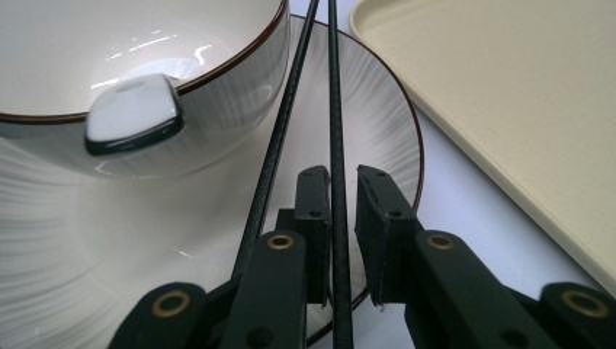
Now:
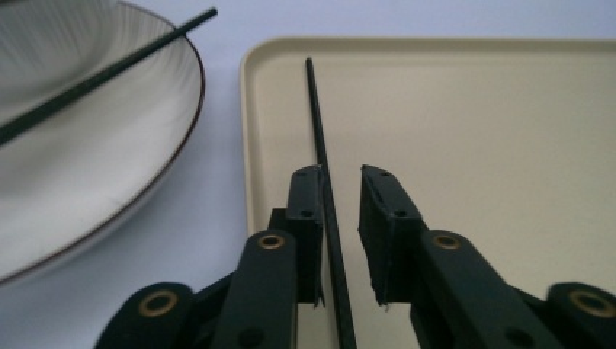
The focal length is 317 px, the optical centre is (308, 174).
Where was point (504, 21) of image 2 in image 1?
out of view
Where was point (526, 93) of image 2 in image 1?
out of view
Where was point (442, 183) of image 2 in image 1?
[578, 75]
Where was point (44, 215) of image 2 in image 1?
hidden
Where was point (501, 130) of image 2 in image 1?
[591, 14]
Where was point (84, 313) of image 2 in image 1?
hidden
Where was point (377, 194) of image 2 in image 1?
on the gripper
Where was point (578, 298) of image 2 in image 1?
on the gripper
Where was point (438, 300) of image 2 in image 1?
on the gripper
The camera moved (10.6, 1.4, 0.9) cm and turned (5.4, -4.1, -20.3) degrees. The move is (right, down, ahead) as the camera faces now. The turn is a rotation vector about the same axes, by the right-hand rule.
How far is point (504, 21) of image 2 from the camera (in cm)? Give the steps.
Same point in image 1: out of view, so can't triangulate
Depth by eye ≈ 28.2 cm
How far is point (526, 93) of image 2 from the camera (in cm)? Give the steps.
Same point in image 1: out of view, so can't triangulate
Depth by eye ≈ 21.4 cm
